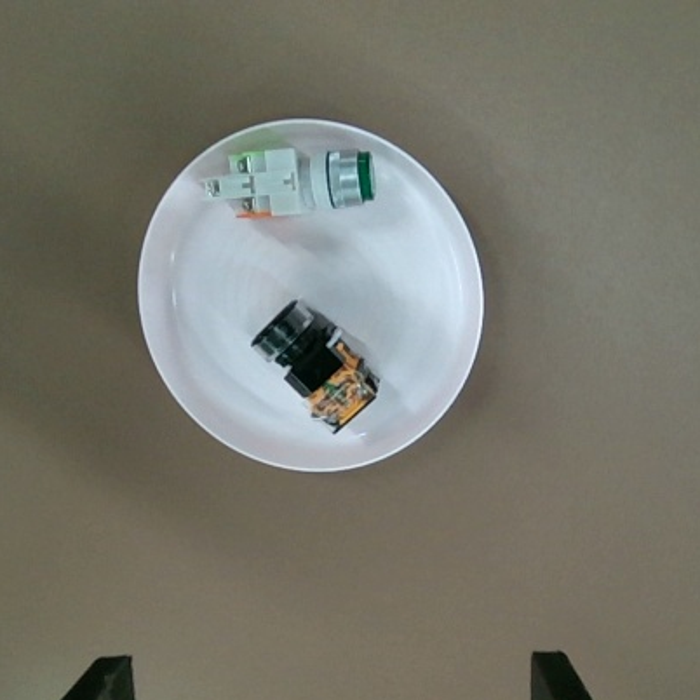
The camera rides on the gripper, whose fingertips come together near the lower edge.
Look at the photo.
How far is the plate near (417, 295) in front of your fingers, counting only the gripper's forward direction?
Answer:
20.5 cm more.
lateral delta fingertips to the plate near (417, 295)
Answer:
3.4 cm to the right or so.
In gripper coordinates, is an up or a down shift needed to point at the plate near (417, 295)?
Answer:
It's up in the gripper's frame.
